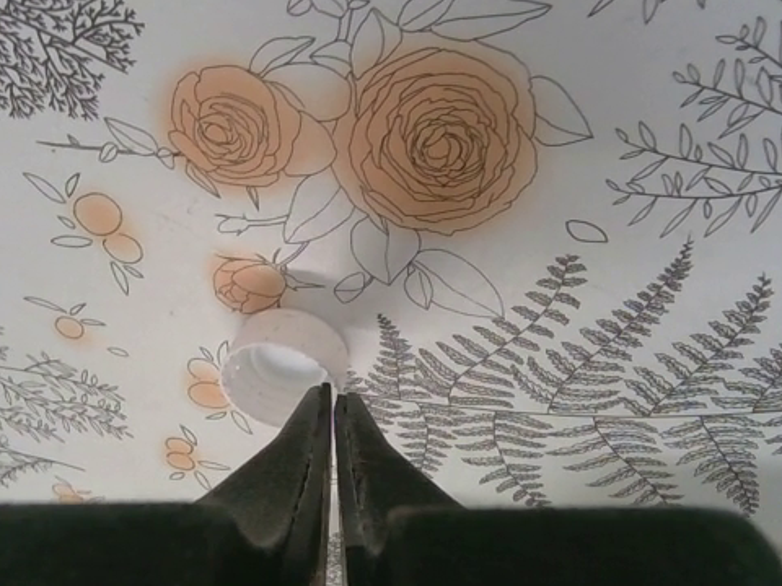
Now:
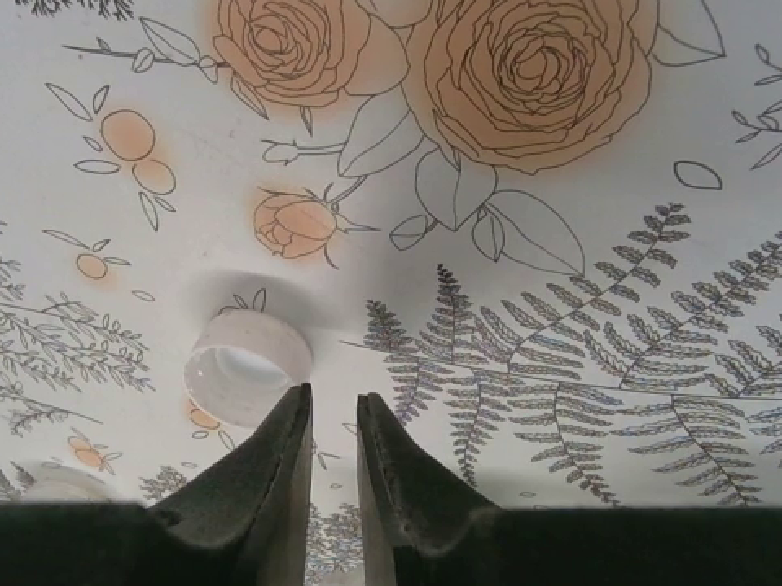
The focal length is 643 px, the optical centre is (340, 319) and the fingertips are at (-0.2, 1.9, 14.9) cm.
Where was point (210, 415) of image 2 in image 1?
[185, 458]
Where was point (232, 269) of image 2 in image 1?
[197, 325]
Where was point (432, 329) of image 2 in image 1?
[379, 370]
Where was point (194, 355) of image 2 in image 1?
[167, 403]
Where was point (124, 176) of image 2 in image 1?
[96, 249]
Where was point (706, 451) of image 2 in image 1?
[630, 465]
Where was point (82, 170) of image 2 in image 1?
[58, 244]
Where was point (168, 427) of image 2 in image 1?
[147, 470]
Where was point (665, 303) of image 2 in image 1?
[576, 338]
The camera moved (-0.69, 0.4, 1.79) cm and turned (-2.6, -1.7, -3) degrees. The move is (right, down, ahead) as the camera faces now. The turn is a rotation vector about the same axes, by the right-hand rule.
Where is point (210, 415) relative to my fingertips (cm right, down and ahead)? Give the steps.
Match in image 1: (185, 458)
Lens distortion: small, but there's too little parallax to triangulate reliably
Estimated depth ~ 17.8 cm
Right of the camera = (x - centre x) * depth / focal length = (210 - 340) * 17.8 / 643 = -3.6 cm
Down from the camera = (y - centre y) * depth / focal length = (415 - 319) * 17.8 / 643 = 2.7 cm
From the fingertips = (right, down, depth) - fingertips = (-3.6, 2.7, 17.8) - (-0.2, 1.9, 14.9) = (-3.4, 0.8, 2.9) cm
Is that point where the fingertips would close? no
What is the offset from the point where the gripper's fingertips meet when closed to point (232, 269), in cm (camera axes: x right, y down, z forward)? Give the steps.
Match in image 1: (197, 325)
Lens distortion: small
Without the rotation = (197, 325) rotated by (2.6, 1.7, 3) degrees = (217, 289)
Shift in y = 289 - 269 = 20 px
Pixels from centre = 289 - 319 = -30 px
Depth = (focal length * move down - pixels from centre * move ahead) / shift = (643 * 0.4 - (-30) * 1.79) / 20 = (257.2 - (-53.7)) / 20 = 310.9 / 20 = 15.5 cm
Right of the camera = (x - centre x) * depth / focal length = (232 - 340) * 15.5 / 643 = -2.6 cm
Down from the camera = (y - centre y) * depth / focal length = (269 - 319) * 15.5 / 643 = -1.2 cm
From the fingertips = (right, down, depth) - fingertips = (-2.6, -1.2, 15.5) - (-0.2, 1.9, 14.9) = (-2.4, -3.1, 0.6) cm
Is that point where the fingertips would close? no
